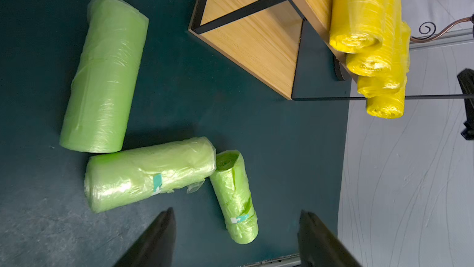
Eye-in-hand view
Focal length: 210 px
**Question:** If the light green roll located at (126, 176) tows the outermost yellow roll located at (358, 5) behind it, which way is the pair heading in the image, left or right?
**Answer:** left

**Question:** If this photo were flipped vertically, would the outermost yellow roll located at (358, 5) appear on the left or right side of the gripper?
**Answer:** right

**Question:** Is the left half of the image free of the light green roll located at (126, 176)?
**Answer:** no

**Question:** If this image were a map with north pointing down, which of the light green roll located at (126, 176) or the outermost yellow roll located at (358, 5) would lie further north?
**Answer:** the light green roll

